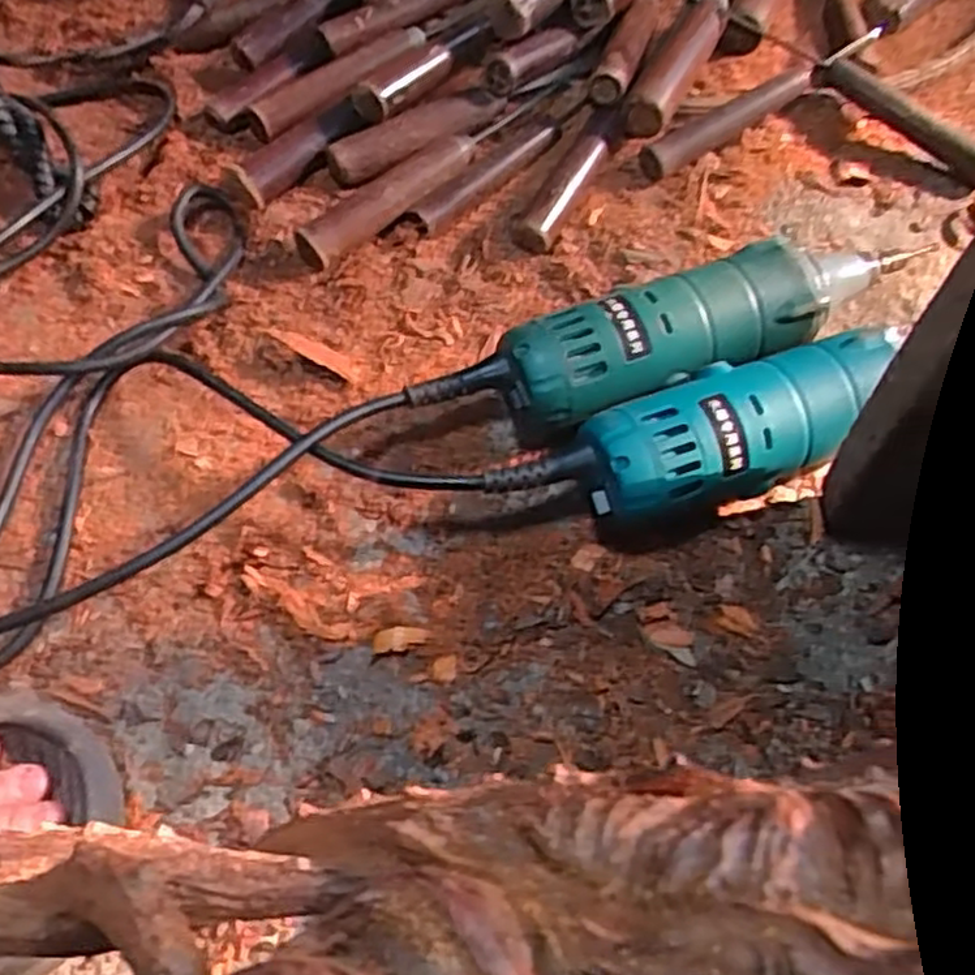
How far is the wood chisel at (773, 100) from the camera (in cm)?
50.7
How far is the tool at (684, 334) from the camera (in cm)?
41.3
